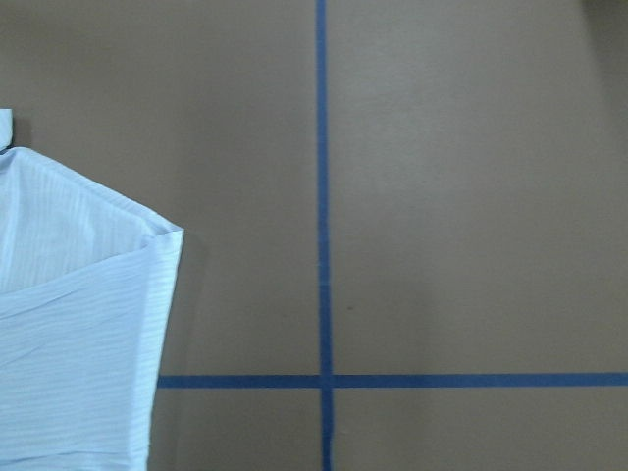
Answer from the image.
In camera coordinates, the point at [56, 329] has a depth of 38.5 cm.
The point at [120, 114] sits 43.6 cm from the camera.
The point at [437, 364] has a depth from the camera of 35.8 cm.
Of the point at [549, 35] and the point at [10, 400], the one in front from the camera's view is the point at [10, 400].
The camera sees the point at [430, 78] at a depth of 42.5 cm.
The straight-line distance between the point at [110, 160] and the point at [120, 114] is 4.8 cm.
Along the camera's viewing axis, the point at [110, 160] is 42.4 cm out.
